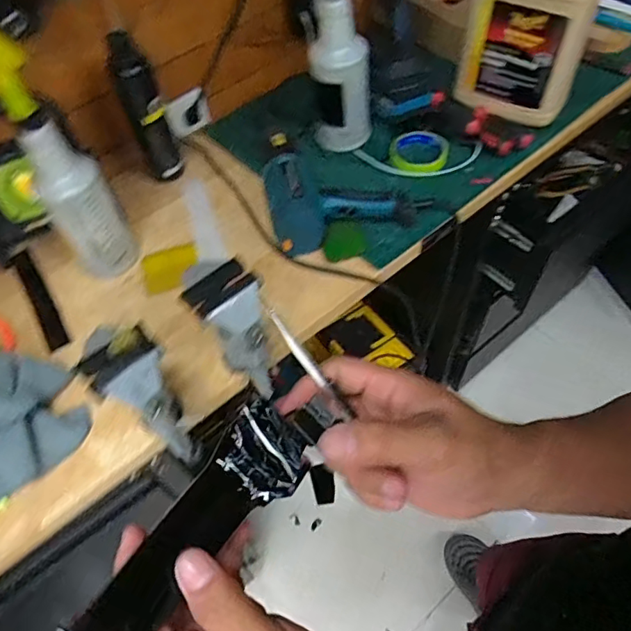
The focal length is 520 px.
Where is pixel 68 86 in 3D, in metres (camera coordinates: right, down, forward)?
(-0.382, -0.351, 0.834)

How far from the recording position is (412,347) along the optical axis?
51.16 inches

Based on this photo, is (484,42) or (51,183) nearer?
(51,183)

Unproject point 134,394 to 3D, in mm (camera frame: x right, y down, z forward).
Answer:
(-177, 79, 510)

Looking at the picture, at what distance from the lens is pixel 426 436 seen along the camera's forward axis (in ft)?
0.84

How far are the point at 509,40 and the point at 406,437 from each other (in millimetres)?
752

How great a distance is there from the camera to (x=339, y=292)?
72.3cm

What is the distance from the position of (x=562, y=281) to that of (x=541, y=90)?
790 mm

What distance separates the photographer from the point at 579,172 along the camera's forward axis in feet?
3.56

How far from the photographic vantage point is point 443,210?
78.5 centimetres

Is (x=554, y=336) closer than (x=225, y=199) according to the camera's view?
No

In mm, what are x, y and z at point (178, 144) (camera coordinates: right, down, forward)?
(-225, -278, 883)

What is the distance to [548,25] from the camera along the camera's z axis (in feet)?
2.48

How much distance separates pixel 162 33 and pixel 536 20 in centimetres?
57.6

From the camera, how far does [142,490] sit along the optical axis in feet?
2.16

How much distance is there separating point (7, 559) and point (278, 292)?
0.45 m

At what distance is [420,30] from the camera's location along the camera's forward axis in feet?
3.27

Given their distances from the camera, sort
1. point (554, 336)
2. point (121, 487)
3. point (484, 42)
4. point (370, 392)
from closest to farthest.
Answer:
point (370, 392), point (121, 487), point (484, 42), point (554, 336)

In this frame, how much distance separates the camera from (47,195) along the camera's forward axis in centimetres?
64.6

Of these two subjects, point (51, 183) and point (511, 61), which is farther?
point (511, 61)

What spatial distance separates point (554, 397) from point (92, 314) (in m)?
1.38

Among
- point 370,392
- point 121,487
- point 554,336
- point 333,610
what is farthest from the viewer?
point 554,336

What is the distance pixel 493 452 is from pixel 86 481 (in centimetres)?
50.1
